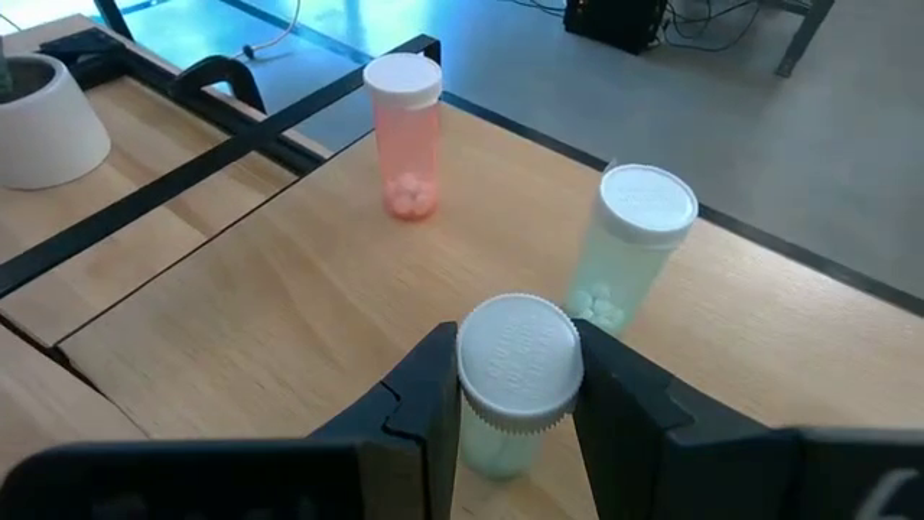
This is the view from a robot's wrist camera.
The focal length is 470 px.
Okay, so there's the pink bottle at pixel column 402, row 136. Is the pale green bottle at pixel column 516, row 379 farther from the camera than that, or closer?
Closer
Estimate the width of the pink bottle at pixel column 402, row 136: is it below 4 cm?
Yes
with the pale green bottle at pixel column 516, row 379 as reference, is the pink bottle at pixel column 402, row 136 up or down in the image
Up
